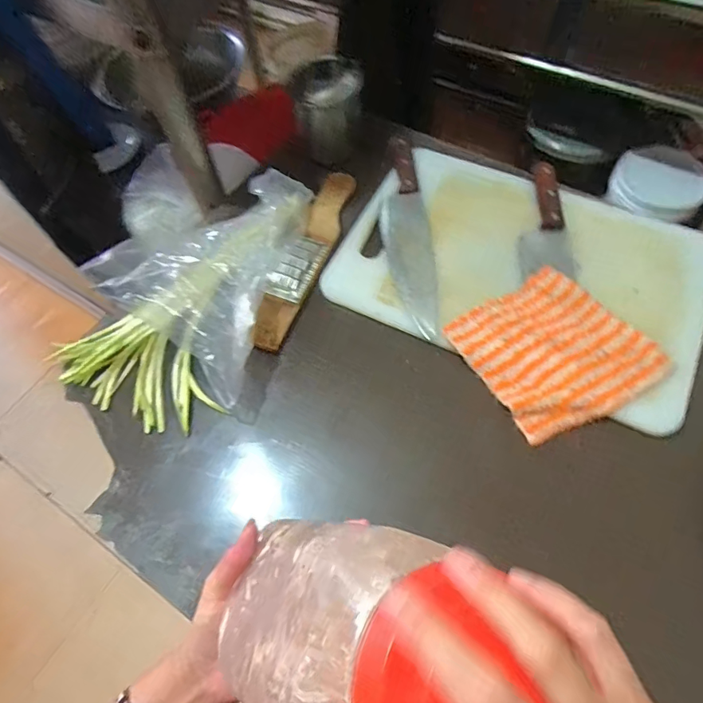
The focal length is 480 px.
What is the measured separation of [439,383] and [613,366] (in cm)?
18.8

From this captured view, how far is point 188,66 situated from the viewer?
994 millimetres

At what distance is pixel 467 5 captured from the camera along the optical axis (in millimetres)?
1075

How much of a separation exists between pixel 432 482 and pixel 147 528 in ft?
1.039

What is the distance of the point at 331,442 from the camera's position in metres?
0.535

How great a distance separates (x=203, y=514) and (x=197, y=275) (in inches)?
9.93

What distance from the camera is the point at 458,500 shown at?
22.32 inches

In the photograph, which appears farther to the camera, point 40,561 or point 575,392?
point 40,561

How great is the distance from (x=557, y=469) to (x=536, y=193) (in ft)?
1.172

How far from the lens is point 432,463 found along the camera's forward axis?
0.564m

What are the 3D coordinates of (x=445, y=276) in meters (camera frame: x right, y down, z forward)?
(0.118, -0.094, 0.592)

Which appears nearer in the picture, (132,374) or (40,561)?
(132,374)

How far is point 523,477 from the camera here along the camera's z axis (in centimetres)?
57.3

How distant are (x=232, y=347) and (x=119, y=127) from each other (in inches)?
31.95

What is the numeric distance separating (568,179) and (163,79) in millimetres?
1440

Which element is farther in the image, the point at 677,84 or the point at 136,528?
the point at 677,84

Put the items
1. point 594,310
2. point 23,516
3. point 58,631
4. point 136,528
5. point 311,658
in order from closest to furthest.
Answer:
point 311,658, point 136,528, point 594,310, point 58,631, point 23,516

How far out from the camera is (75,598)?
4.207ft

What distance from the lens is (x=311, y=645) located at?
210mm

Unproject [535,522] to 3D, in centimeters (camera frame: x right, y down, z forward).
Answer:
(21.8, 20.3, 56.5)

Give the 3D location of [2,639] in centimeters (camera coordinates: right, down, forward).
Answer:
(-92.5, 76.5, 126.3)

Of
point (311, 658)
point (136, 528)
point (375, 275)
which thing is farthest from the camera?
point (375, 275)

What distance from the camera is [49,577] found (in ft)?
4.315
